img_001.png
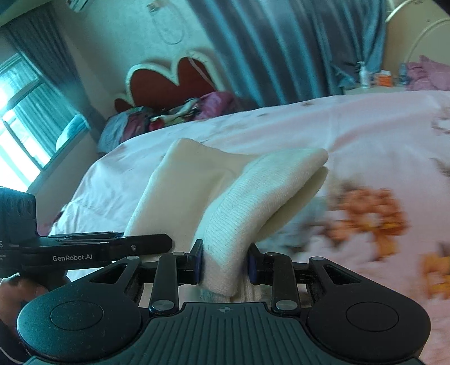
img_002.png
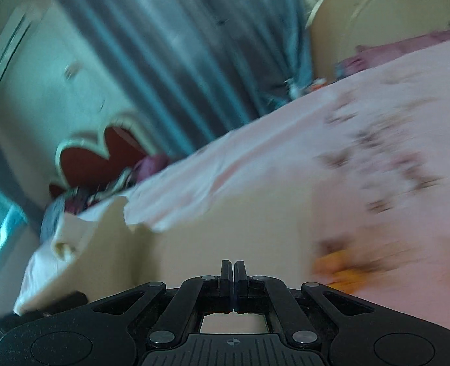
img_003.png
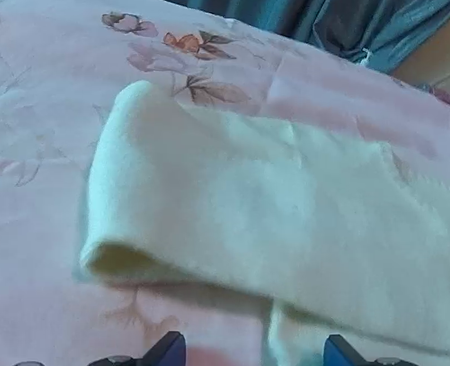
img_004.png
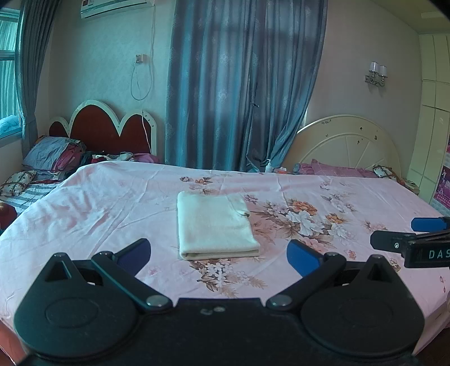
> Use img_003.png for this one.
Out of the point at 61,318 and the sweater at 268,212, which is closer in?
point at 61,318
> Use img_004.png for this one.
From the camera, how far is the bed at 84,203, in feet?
2
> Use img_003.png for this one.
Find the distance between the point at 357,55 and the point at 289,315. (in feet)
5
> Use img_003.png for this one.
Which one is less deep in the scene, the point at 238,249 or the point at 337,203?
point at 238,249
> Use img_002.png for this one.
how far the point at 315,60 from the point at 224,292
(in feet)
5
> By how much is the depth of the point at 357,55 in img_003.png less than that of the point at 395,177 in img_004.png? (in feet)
1
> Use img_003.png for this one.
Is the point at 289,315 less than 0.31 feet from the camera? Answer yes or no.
no
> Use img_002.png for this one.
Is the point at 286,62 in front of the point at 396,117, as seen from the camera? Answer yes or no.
no
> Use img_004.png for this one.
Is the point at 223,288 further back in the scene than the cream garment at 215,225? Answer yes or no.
no
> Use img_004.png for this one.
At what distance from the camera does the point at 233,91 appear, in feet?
6
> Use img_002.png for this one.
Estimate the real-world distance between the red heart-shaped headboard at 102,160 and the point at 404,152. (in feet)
7
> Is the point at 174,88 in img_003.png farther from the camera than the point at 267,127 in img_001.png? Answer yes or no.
no
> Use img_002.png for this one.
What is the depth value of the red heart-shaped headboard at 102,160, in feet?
6
